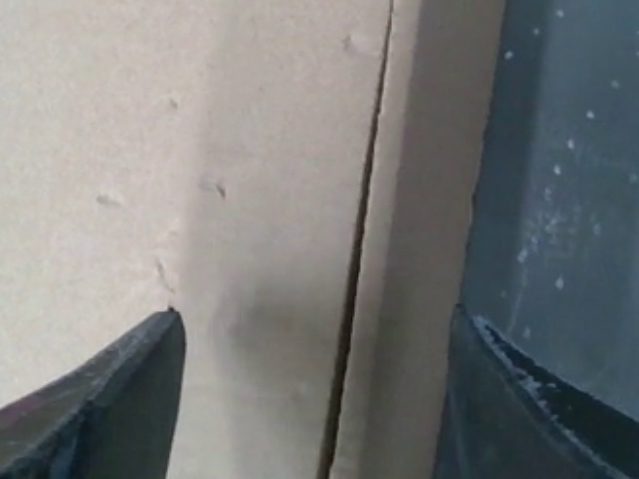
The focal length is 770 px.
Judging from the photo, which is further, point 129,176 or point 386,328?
point 129,176

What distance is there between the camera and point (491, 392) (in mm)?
113

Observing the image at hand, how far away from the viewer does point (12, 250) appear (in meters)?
0.19

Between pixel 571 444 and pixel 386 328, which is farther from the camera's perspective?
pixel 386 328

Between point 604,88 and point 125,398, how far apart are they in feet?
0.45

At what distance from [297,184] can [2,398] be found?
3.78 inches

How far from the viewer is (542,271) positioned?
0.19 meters

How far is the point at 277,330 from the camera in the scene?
6.06 inches

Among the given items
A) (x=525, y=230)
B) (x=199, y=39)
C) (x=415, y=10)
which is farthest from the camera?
(x=525, y=230)

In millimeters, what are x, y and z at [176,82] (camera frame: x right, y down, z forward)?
(-31, -34, 167)

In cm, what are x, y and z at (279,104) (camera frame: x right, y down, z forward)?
(-0.8, -2.7, 15.4)

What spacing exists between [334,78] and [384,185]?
2.4cm

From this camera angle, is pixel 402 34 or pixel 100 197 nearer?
pixel 402 34

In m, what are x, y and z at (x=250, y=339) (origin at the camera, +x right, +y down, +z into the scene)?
(-0.014, 0.020, 0.157)

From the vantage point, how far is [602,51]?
18.5 cm

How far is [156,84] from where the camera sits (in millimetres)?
169

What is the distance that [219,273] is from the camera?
0.16 meters

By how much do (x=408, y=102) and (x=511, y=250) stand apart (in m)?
0.07

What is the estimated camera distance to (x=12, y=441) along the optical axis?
3.39 inches

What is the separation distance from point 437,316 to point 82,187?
0.292ft

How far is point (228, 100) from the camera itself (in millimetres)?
160

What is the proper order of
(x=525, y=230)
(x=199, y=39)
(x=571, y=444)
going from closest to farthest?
(x=571, y=444) < (x=199, y=39) < (x=525, y=230)

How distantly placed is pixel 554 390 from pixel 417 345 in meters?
0.07
